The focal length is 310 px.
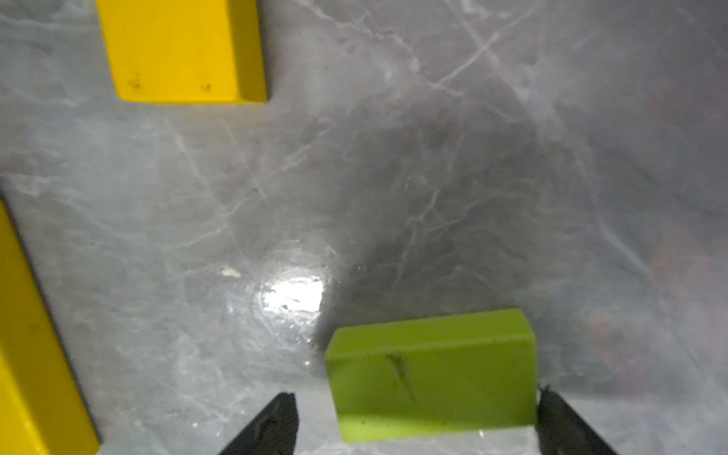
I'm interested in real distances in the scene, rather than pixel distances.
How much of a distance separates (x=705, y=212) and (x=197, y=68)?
0.139 m

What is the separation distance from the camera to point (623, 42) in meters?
0.072

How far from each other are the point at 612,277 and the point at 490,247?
39mm

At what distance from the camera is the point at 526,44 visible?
7.6 centimetres

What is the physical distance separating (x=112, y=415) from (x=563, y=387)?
163 millimetres

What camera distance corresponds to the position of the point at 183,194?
0.332 ft

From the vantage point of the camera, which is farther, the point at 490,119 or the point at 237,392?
the point at 237,392

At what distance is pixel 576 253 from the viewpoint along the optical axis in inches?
3.38

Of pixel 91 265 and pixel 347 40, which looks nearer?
pixel 347 40

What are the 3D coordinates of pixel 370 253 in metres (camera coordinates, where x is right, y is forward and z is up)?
(0.003, 0.096, -0.008)

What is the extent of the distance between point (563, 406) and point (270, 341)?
0.091m

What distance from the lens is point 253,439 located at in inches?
3.24

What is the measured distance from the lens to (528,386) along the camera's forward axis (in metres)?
0.081

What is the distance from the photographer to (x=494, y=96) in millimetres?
80

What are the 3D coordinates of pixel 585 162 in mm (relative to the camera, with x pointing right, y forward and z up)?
(62, 80, 17)

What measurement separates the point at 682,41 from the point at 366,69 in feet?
0.266

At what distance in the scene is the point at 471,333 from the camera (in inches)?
3.36

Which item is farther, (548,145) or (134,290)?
(134,290)

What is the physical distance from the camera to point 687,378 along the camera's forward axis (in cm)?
8.9

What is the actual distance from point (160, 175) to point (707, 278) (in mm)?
167

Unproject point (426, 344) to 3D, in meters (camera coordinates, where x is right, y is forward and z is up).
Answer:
(0.018, 0.085, -0.031)
